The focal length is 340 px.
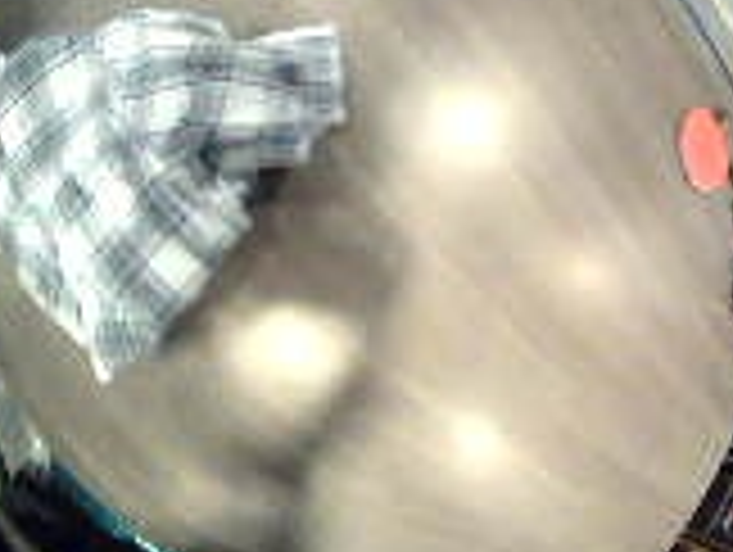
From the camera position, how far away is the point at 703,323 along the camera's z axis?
1.271ft

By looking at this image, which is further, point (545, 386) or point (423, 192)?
point (545, 386)

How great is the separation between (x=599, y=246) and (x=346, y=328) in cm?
30.1

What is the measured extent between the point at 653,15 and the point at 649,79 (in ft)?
0.547

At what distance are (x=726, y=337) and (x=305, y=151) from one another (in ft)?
2.444

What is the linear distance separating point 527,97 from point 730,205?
1.725ft

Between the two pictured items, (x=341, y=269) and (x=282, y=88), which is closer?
(x=282, y=88)

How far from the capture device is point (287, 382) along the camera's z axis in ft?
1.017

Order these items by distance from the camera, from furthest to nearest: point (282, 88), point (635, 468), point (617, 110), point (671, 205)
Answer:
point (635, 468), point (671, 205), point (617, 110), point (282, 88)

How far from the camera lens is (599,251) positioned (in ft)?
1.122

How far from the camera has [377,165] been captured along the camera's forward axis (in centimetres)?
30.2

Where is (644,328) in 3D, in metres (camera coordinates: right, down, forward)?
(0.361, 0.095, 0.363)

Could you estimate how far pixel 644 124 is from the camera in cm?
34.0

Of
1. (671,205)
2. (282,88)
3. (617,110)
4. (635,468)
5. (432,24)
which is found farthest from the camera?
(635,468)

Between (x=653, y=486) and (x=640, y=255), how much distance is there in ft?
1.340

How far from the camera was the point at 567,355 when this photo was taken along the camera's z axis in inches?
13.67

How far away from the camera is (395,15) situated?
0.945 feet

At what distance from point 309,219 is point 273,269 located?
51 mm

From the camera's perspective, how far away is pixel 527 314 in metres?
0.335

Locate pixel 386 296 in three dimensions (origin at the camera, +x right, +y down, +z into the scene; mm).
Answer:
(17, 18, 314)

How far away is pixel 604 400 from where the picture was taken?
36.1 cm

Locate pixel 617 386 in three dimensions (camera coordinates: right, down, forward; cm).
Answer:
(30.5, 16.6, 36.3)
